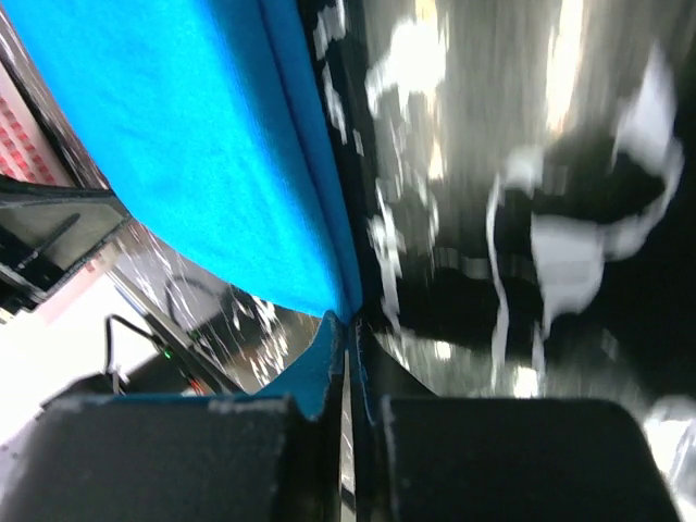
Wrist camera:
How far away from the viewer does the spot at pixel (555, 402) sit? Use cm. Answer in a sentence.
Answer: The spot at pixel (555, 402) lies at roughly 3.4 cm from the camera.
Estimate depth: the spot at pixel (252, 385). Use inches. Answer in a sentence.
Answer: The camera sees the spot at pixel (252, 385) at a depth of 13.7 in.
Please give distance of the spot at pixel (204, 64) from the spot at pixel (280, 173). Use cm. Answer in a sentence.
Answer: distance from the spot at pixel (204, 64) to the spot at pixel (280, 173) is roughly 3.2 cm
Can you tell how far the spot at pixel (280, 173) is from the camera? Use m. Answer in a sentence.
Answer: The camera sees the spot at pixel (280, 173) at a depth of 0.110 m.
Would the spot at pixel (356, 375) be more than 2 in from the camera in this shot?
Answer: Yes.
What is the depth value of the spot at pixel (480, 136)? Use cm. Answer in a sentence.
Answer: The range from the camera to the spot at pixel (480, 136) is 7.8 cm.
